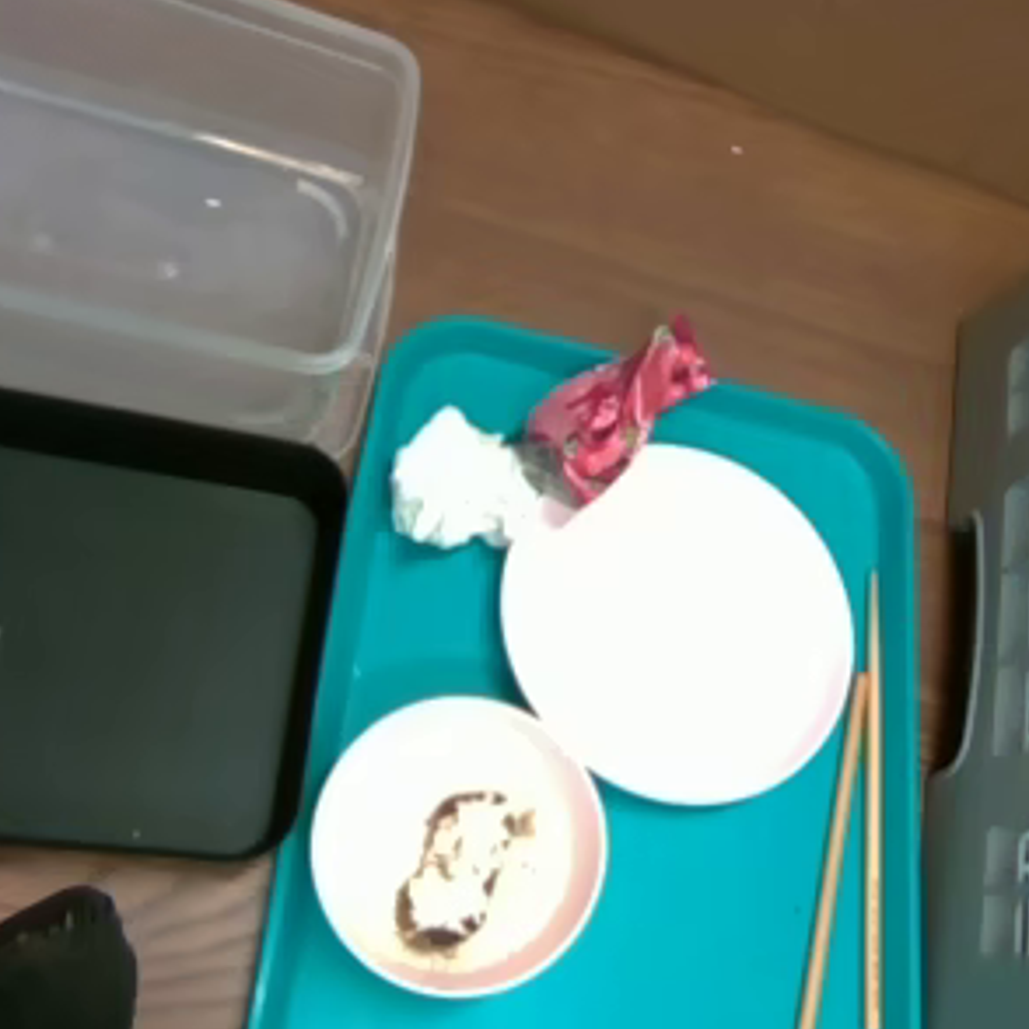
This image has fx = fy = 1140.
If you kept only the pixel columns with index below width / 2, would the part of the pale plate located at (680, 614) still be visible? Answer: no
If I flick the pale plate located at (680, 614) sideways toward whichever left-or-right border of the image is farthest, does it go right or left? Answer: left
